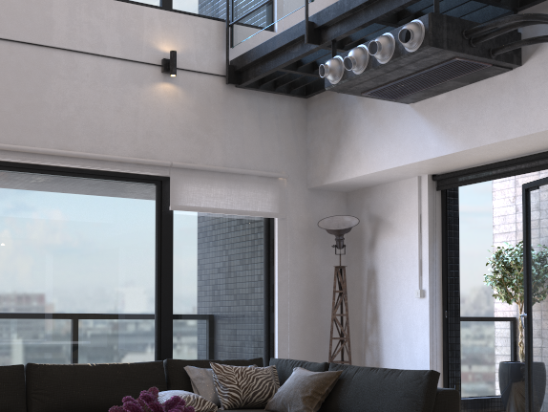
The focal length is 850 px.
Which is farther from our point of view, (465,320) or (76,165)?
(465,320)

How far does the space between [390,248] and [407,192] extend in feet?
1.49

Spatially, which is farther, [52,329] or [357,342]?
[357,342]

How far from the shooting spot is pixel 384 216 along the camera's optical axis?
6.78 m

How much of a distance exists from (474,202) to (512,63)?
4042cm

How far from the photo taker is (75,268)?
596 centimetres

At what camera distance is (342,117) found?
668 centimetres

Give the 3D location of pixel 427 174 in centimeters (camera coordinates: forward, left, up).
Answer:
(640, -113, 23)

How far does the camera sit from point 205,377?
559 cm

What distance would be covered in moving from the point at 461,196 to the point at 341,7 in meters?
40.3

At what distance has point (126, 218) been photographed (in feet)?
20.4

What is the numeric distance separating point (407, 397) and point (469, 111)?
1.93 metres

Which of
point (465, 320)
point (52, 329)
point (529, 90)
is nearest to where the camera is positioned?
point (529, 90)

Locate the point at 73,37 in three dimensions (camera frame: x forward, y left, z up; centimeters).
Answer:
(608, 143, 119)

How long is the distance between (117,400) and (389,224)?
2.60 m

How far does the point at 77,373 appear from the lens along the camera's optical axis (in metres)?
5.29

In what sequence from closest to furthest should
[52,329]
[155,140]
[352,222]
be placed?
[52,329], [155,140], [352,222]

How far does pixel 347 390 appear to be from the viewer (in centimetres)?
511

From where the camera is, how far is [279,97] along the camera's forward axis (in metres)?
6.97

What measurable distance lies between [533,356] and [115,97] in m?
3.68

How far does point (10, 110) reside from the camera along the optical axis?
227 inches

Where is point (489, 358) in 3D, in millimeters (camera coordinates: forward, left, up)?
(9431, -2386, -1697)

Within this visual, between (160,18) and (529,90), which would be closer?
(529,90)
